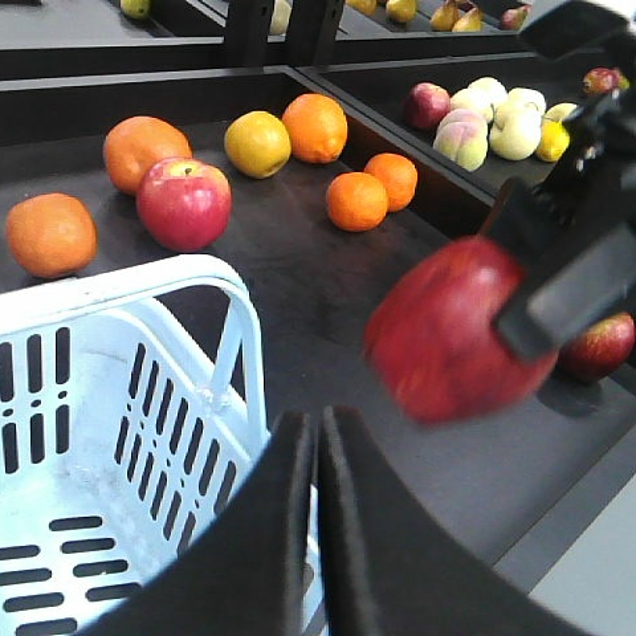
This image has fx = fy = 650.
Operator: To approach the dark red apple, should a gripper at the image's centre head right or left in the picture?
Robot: right
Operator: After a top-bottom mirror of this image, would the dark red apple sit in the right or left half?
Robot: right
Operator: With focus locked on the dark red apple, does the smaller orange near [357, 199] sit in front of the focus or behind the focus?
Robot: behind the focus
